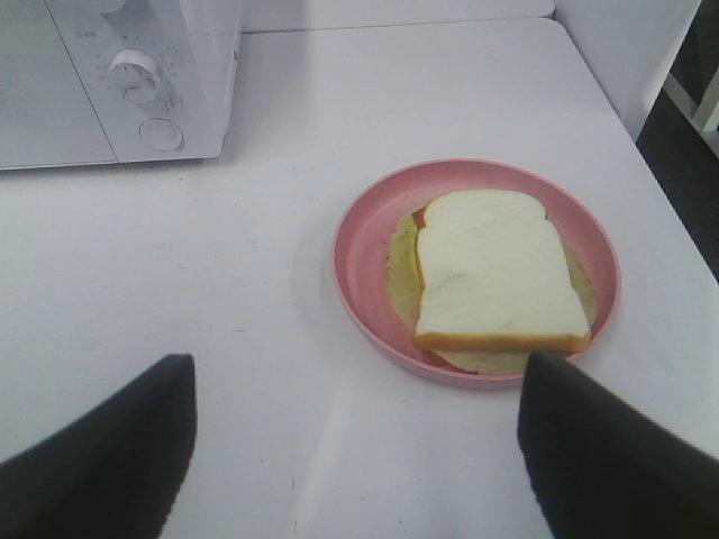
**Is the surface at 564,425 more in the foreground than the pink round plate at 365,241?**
yes

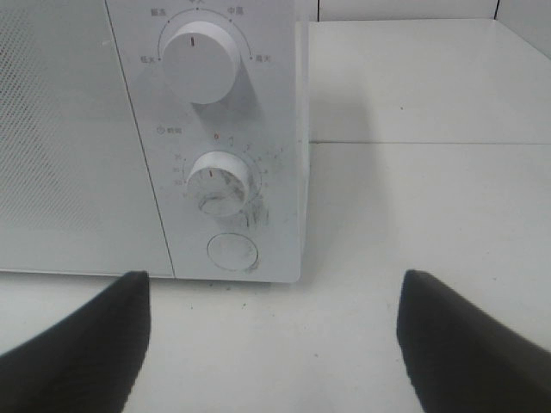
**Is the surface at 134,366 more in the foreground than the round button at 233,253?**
yes

